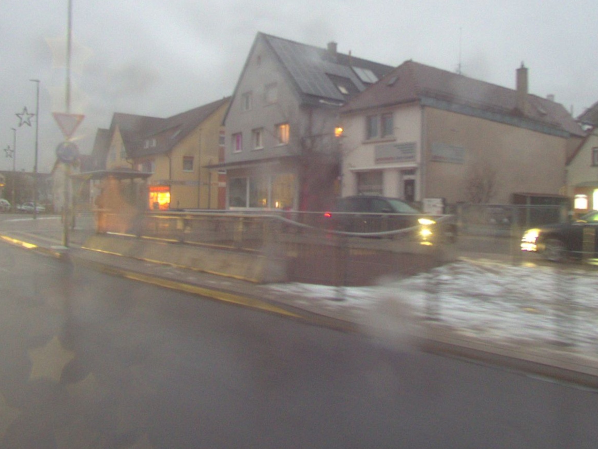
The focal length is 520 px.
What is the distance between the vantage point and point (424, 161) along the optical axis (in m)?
24.7

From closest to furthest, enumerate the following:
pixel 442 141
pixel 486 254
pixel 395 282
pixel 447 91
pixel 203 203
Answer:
pixel 395 282 → pixel 486 254 → pixel 442 141 → pixel 447 91 → pixel 203 203

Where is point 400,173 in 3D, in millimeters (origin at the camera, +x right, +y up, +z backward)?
(5127, 2529, -25937)

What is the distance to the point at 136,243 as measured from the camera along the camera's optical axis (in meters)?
11.7

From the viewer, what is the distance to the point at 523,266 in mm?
10786

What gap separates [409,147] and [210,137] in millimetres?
31298

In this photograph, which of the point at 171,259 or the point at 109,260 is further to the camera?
the point at 109,260

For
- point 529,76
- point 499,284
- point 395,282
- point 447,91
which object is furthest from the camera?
point 529,76

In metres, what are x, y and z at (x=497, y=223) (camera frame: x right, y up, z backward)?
(9.53, 0.06, -24.59)

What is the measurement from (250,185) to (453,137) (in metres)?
15.7

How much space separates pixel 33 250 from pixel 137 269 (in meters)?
6.02

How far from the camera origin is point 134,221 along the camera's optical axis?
39.9ft

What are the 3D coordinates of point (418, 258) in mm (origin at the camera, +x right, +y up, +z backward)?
(2891, -797, -12436)

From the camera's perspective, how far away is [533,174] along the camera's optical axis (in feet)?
103

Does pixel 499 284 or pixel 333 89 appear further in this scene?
pixel 333 89

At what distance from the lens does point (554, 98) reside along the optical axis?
4473 cm

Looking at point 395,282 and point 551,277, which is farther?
point 395,282

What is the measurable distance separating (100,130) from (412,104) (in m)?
15.9

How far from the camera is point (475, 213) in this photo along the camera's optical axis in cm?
2742

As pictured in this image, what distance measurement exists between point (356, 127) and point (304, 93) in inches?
191

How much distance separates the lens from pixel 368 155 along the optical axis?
27544mm

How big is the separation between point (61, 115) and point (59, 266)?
471 cm

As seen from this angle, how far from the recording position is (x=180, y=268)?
32.5ft
